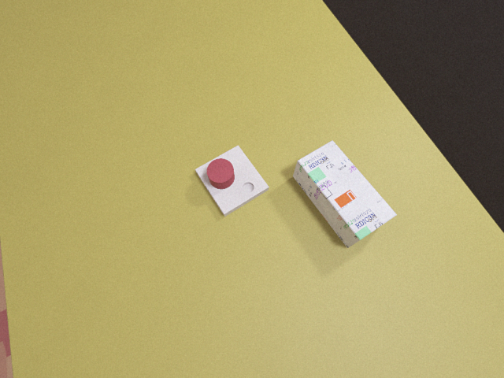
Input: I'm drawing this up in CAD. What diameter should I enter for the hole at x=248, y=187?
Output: approx. 0.5 inches
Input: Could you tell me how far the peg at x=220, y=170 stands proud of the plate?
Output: approx. 0.7 inches
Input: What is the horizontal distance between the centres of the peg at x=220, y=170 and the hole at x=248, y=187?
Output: approx. 1.3 inches
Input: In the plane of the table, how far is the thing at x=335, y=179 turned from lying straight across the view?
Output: approx. 58 deg
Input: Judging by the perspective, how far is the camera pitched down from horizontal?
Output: approx. 67 deg
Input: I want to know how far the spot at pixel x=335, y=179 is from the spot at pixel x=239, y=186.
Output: approx. 4.2 inches
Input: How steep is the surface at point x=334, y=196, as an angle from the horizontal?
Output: approx. 0 deg
